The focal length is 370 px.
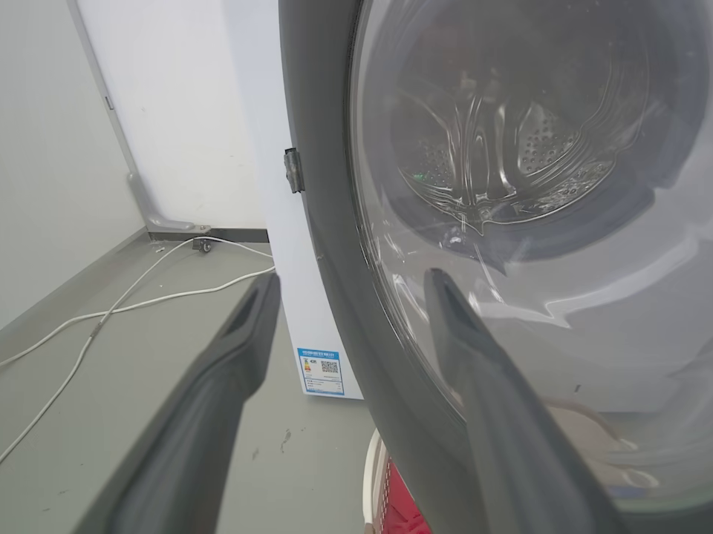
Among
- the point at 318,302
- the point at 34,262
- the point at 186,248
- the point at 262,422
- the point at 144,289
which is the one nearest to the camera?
the point at 318,302

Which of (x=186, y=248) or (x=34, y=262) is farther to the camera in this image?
(x=186, y=248)

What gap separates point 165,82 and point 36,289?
24.59 inches

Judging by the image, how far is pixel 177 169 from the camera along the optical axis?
112.0 centimetres

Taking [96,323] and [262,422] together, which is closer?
[262,422]

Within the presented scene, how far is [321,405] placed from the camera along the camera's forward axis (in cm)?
66.9

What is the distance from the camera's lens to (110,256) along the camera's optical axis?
42.98 inches

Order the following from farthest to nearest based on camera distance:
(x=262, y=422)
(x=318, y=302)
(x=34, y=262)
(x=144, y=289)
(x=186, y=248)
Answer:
1. (x=186, y=248)
2. (x=144, y=289)
3. (x=34, y=262)
4. (x=262, y=422)
5. (x=318, y=302)

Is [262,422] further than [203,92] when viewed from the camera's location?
No

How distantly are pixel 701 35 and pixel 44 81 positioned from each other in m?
1.226

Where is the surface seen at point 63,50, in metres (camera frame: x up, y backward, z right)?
(0.549, -0.885, -0.742)

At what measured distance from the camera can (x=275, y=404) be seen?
685mm

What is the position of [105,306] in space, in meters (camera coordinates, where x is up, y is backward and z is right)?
(-0.107, -0.990, -0.678)

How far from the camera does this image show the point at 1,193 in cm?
79.0

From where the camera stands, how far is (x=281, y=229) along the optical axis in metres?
0.469

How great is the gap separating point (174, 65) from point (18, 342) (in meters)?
0.786

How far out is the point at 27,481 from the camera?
59.7cm

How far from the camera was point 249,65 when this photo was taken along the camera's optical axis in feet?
1.181

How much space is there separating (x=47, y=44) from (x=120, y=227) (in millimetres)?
501

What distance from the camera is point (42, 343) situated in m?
0.886

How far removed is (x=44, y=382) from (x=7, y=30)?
0.776 m

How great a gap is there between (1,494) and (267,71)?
78.8 centimetres

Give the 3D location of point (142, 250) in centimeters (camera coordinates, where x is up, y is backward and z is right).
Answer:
(5.5, -120.4, -70.6)
